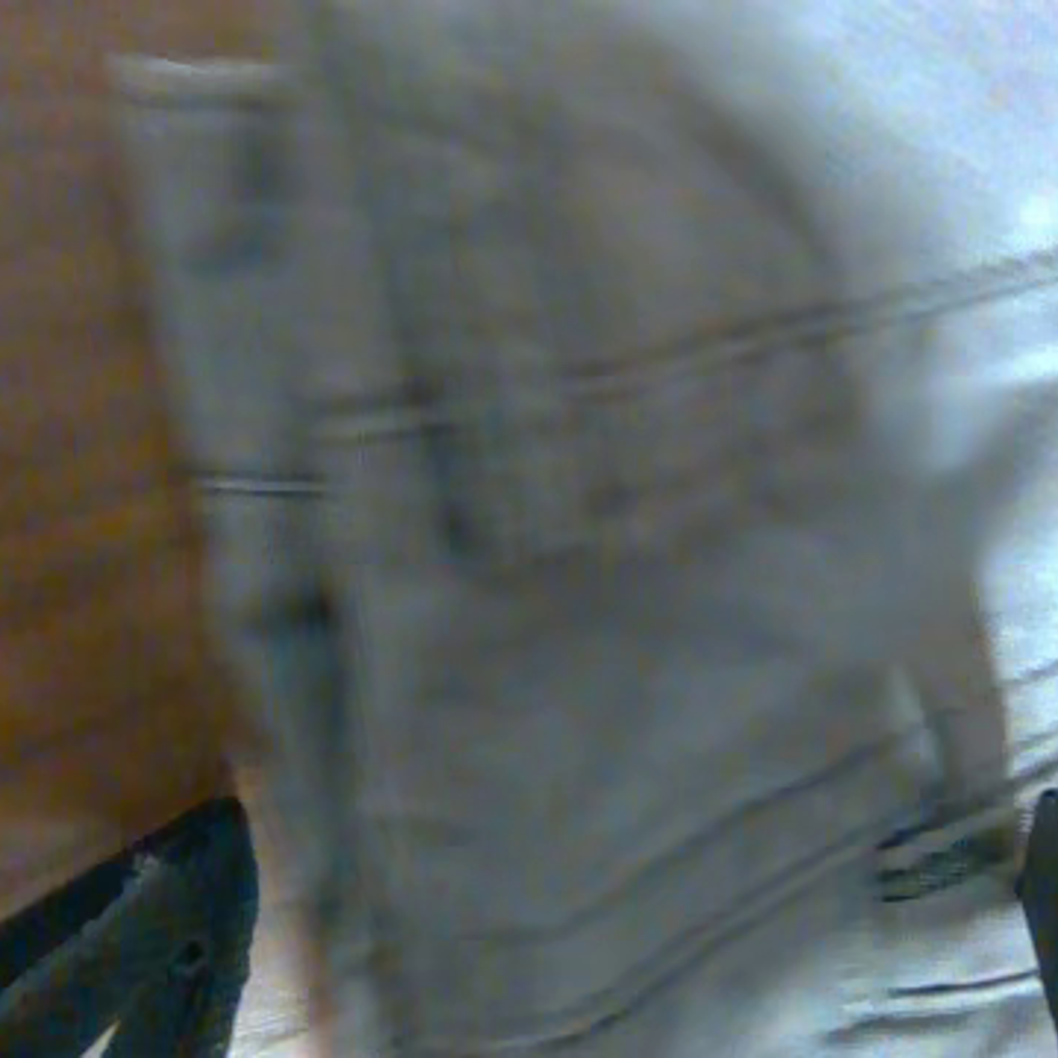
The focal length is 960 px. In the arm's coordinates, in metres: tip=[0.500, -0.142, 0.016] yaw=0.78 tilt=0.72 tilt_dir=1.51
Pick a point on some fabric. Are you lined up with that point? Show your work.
Fabric: at (877, 392)
Going straight down, the gripper lands at: (572, 846)
Gap right in the picture ≈ 0.037 m
Gap up in the picture ≈ 0.052 m
Picture right, in the arm's axes = (cos(yaw), sin(yaw)) = (cos(0.78), sin(0.78)) = (0.711, 0.703)
Picture up, in the arm's axes = (-sin(yaw), cos(yaw)) = (-0.703, 0.711)
Move = gap right × picture right + gap up × picture up = 0.037 × (0.711, 0.703) + 0.052 × (-0.703, 0.711) = (-0.010, 0.063) m
Goal = tip + move = (0.500, -0.142) + (-0.010, 0.063) = (0.490, -0.079) m
Distance to move = √((-0.010)² + 0.063²) = 0.064 m
Lined up (within 0.02 m)? 0.064 ≥ 0.02, so no
